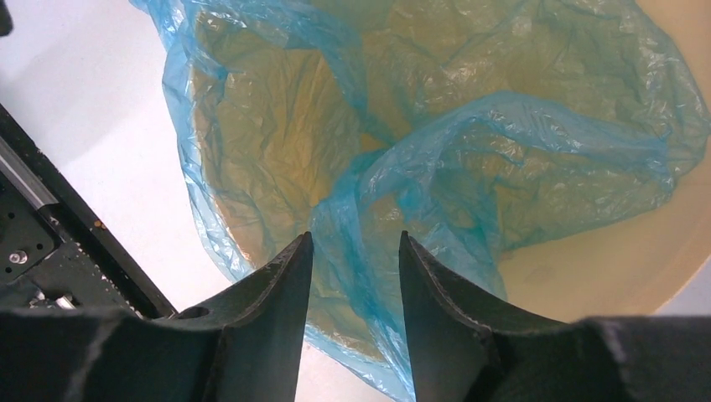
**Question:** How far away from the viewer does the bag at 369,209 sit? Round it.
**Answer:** 17 cm.

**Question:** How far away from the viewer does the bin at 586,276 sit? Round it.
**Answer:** 18 cm.

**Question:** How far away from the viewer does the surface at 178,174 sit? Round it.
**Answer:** 38 cm.

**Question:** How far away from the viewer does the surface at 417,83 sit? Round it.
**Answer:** 24 cm.

